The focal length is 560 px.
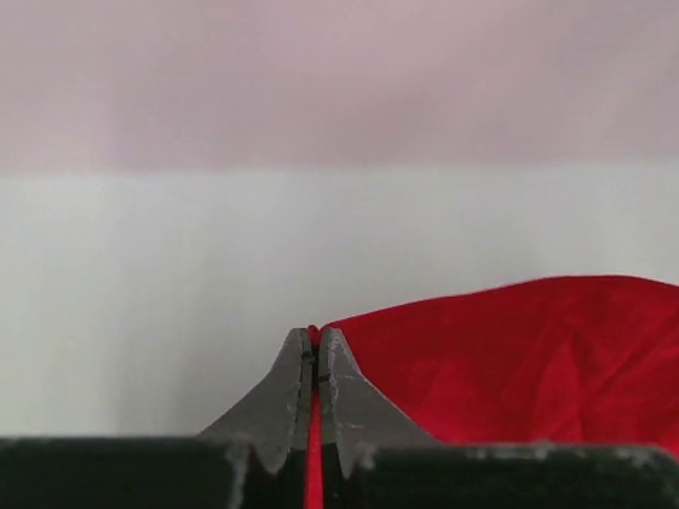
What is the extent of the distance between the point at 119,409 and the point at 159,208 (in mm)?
221

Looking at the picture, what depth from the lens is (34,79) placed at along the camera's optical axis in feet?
1.623

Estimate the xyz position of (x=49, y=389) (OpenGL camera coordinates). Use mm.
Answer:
(-274, -128, -510)

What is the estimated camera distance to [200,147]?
60.2cm

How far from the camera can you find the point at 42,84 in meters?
0.502

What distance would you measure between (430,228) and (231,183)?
0.761 feet

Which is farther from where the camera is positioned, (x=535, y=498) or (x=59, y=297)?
(x=59, y=297)

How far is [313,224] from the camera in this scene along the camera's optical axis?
24.59 inches

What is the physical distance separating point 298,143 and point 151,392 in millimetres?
303

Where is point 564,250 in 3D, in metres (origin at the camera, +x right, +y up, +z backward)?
(0.258, 0.004, -0.648)

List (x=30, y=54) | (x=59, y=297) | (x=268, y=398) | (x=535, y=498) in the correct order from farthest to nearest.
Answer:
(x=59, y=297)
(x=30, y=54)
(x=268, y=398)
(x=535, y=498)

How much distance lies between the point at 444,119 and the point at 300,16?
207mm

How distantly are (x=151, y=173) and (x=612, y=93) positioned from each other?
0.513m

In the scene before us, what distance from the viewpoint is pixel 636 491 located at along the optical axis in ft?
0.106

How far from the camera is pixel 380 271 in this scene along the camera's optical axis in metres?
0.608

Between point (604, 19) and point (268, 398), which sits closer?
point (268, 398)

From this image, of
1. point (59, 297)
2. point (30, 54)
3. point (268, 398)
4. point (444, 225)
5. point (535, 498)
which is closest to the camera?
point (535, 498)

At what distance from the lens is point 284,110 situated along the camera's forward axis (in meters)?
0.570

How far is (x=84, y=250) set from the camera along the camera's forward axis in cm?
57.9

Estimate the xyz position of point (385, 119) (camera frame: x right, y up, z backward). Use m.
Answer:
(0.049, 0.144, -0.600)

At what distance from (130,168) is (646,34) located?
543 mm

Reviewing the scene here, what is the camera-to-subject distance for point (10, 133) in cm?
54.8
